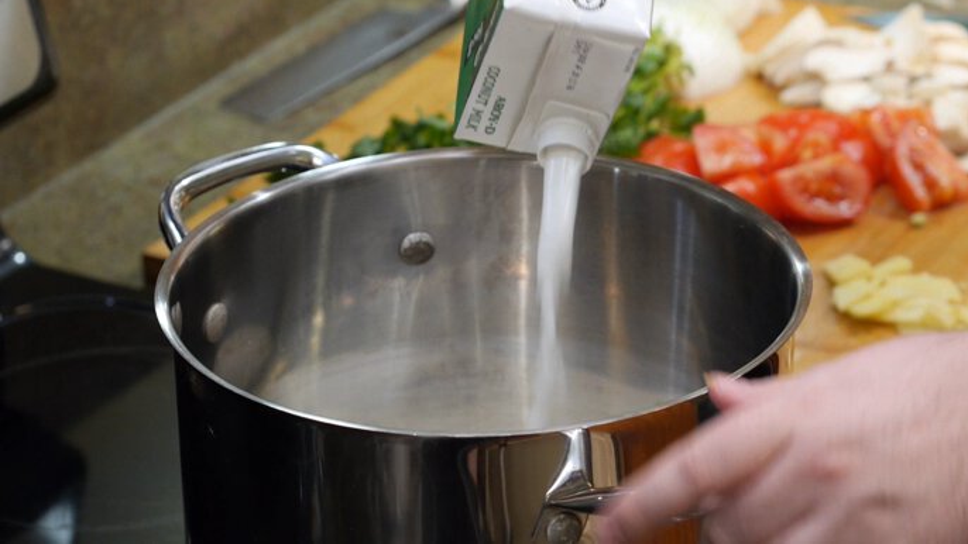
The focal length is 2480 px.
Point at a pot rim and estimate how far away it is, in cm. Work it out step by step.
Pixel: (464, 154)
Endpoints: (160, 278), (809, 267)
Apparent span = √((809 - 160)² + (278 - 267)²) = 649 px
Actual span ≈ 24.2 cm
Depth = focal length · actual span / apparent span = 2480 · 24.2 / 649 = 92.5 cm
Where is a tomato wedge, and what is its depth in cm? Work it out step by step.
Pixel: (817, 138)
Endpoints: (758, 130), (881, 152)
Apparent span = √((881 - 758)² + (152 - 130)²) = 125 px
Actual span ≈ 6.3 cm
Depth = focal length · actual span / apparent span = 2480 · 6.3 / 125 = 125.0 cm
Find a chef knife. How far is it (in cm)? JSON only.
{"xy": [346, 55], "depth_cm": 137.5}
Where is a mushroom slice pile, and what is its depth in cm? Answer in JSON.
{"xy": [956, 89], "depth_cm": 131.1}
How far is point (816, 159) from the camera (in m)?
1.217
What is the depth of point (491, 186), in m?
0.982
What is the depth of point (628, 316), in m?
0.993
